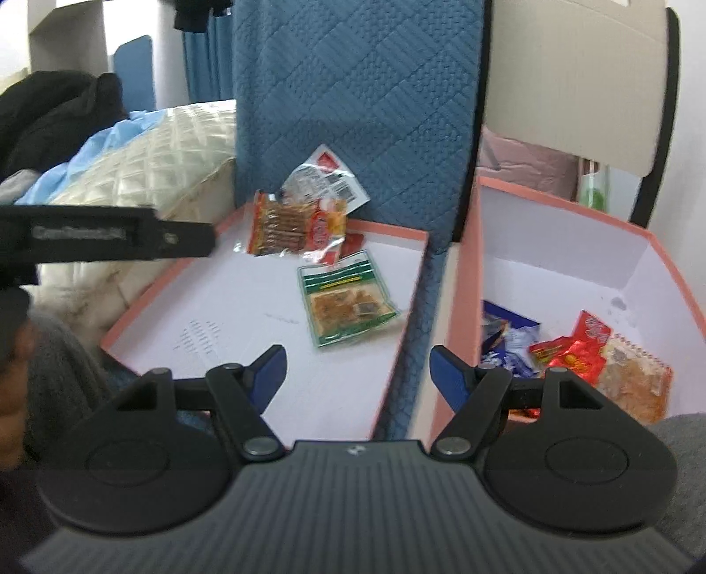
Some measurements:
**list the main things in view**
two white boxes with pinkish edges, several wrapped packets, quilted fabric, a mattress, dark clothing, gripper parts, part of a hand

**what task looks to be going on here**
probably moving packets between two boxes

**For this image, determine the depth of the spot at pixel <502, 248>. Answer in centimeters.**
Around 42.1 centimeters

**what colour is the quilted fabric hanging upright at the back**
blue

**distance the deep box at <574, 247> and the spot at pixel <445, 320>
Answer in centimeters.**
Around 22.4 centimeters

